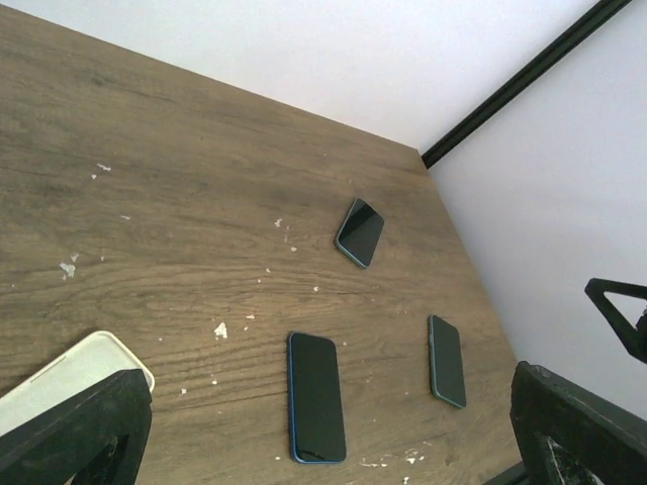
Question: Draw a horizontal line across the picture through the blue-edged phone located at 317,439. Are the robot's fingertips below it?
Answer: no

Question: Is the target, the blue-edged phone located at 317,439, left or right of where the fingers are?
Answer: left

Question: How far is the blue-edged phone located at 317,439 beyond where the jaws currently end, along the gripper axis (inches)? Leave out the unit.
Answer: 9.2

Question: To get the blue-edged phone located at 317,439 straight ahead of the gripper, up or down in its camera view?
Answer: down

